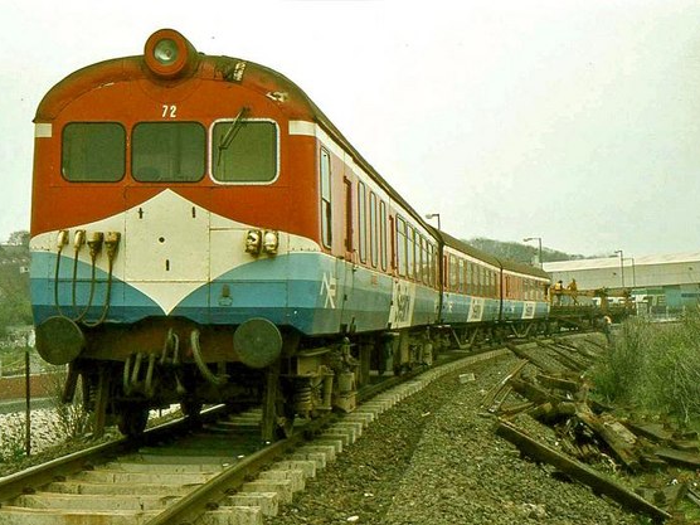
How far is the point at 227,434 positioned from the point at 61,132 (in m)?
3.56

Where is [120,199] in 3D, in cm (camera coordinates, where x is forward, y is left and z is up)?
(805, 196, 54)

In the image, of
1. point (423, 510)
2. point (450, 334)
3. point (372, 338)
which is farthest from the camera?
point (450, 334)

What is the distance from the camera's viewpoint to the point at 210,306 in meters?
7.91

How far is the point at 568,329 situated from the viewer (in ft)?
166

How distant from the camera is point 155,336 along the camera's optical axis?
8105mm

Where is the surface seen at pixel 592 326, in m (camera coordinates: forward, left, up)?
(50.42, -12.83, -3.40)

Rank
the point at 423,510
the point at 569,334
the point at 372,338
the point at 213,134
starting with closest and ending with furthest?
the point at 423,510 → the point at 213,134 → the point at 372,338 → the point at 569,334

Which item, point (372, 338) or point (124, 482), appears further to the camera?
point (372, 338)

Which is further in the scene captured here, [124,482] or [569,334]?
[569,334]

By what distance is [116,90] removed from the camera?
8.29 meters

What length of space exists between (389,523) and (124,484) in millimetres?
2050

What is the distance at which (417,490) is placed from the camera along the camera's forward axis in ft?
24.8

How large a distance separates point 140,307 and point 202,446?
181cm

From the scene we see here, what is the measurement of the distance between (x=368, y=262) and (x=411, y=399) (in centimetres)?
419

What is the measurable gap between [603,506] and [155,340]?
410cm

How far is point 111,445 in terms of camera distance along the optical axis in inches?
329

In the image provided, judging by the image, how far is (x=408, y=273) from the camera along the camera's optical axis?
16.0 meters

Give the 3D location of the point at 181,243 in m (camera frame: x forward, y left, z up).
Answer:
(7.95, 1.41, 0.16)

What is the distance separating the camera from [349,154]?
10345mm

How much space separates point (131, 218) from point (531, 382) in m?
9.50

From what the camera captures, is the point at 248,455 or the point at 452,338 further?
the point at 452,338

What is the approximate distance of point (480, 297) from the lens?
2843 cm
